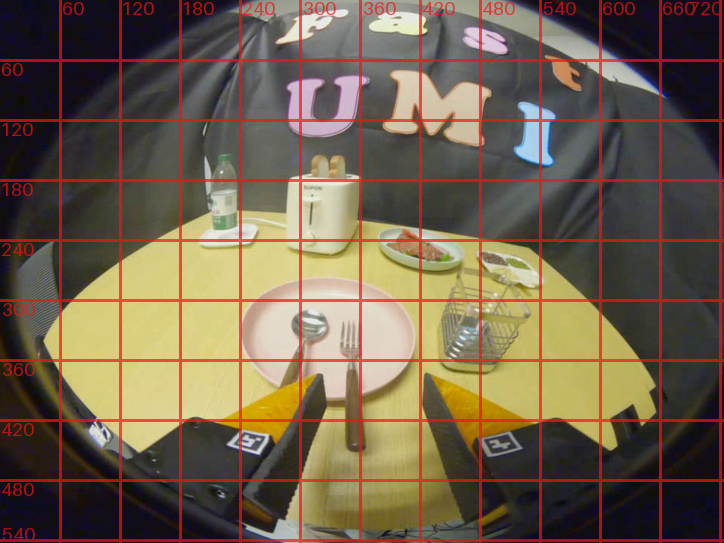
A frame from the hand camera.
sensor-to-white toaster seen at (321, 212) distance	44 cm
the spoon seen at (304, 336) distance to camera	27 cm
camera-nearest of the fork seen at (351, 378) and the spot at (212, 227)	the fork seen at (351, 378)
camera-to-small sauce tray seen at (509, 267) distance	54 cm
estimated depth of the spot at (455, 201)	80 cm
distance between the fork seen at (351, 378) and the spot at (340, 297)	16 cm
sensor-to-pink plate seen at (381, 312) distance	33 cm
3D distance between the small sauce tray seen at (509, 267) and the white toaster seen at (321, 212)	46 cm
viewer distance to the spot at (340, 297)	35 cm
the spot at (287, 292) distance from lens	33 cm
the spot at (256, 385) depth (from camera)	21 cm
